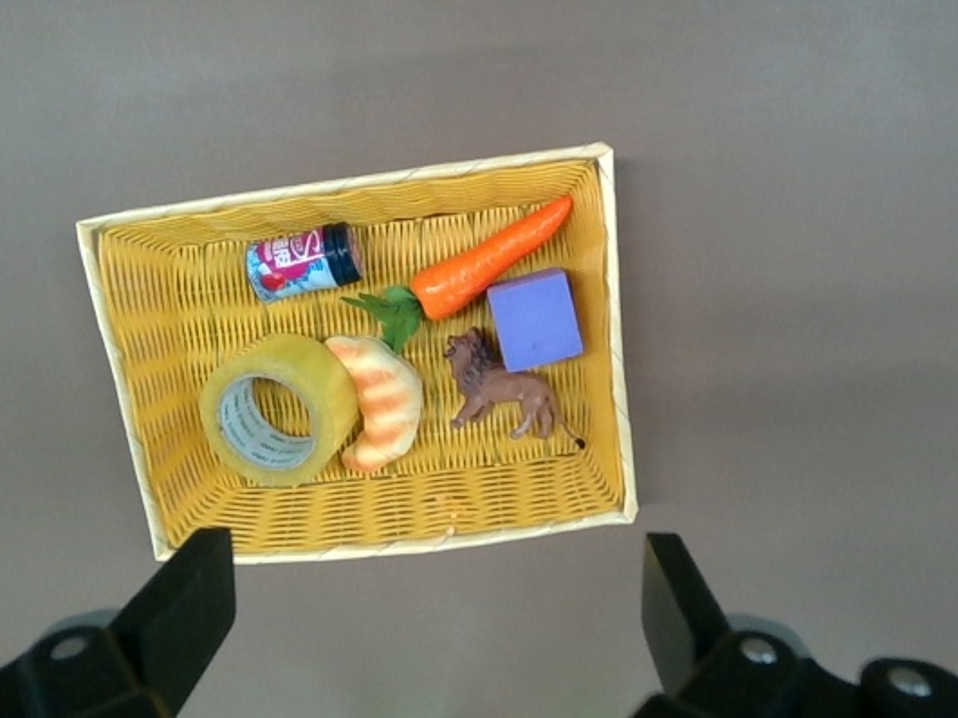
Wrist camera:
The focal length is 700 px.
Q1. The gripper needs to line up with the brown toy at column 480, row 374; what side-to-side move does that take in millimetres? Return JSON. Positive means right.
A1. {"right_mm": 6}

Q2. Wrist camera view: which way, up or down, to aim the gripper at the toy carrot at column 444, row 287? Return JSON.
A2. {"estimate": "up"}

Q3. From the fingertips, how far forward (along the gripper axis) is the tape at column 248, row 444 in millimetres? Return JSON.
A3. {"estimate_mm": 385}

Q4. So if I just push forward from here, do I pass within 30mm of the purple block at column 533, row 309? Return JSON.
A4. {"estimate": false}

